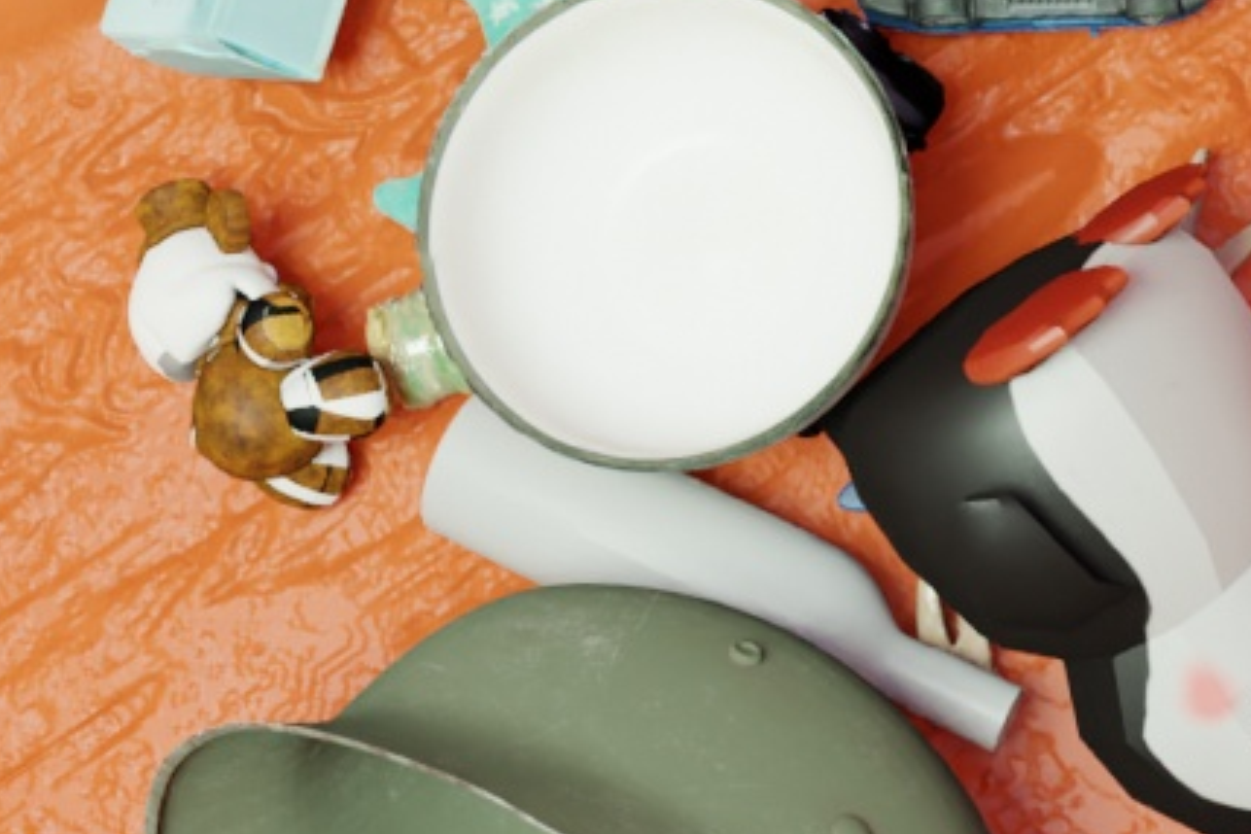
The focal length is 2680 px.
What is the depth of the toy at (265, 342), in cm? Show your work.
Endpoints: (138, 204), (351, 470)
True size ~ 11.5 cm
Size in pixels = sqrt((351 - 138)**2 + (470 - 204)**2) = 341 px
Depth = focal length * true size / size in pixels = 2680 * 11.5 / 341 = 90.4 cm
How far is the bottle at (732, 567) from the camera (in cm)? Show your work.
Endpoints: (426, 472), (1019, 691)
True size ~ 20.0 cm
Size in pixels = sqrt((1019 - 426)**2 + (691 - 472)**2) = 632 px
Depth = focal length * true size / size in pixels = 2680 * 20.0 / 632 = 84.8 cm
